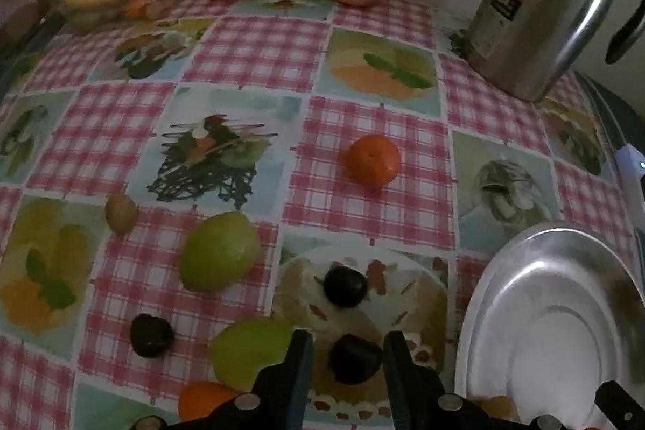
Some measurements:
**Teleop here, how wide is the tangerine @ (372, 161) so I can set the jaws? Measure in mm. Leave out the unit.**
38

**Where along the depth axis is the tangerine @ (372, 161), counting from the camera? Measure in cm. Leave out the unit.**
21.0

